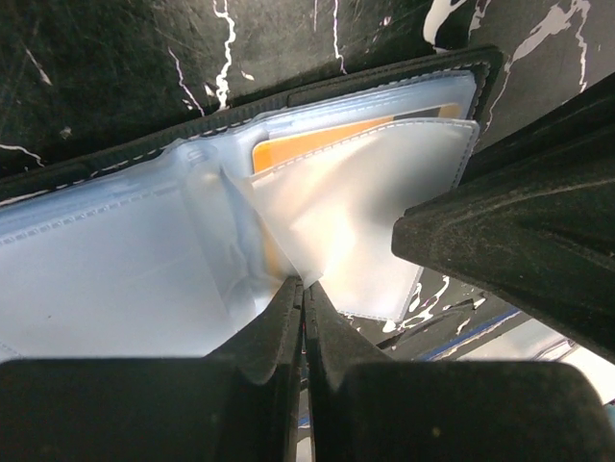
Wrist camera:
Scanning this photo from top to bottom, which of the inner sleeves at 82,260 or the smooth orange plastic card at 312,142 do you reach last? the inner sleeves
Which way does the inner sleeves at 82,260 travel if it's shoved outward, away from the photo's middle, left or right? left
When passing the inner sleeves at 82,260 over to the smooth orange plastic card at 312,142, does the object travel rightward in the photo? yes
